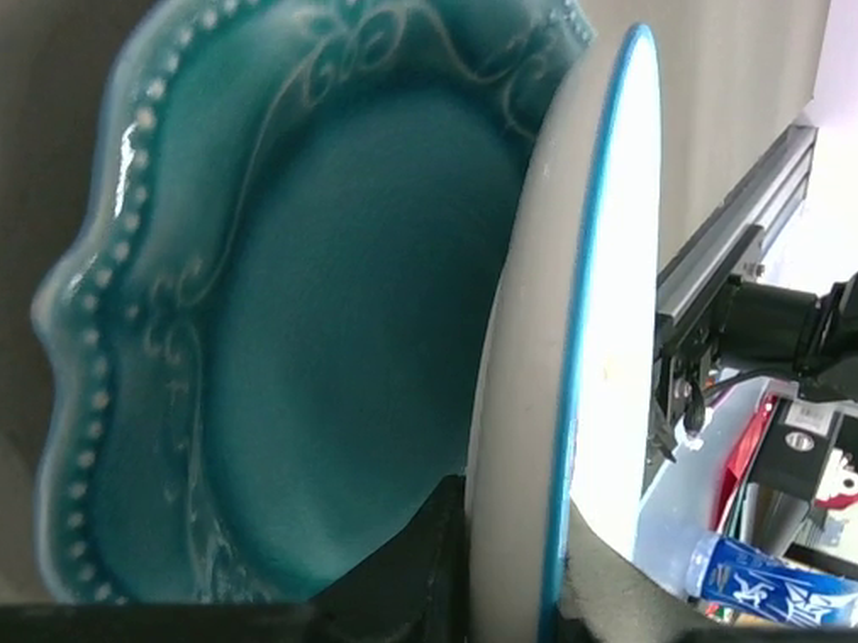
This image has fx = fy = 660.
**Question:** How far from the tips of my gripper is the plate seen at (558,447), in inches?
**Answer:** ~2.8in.

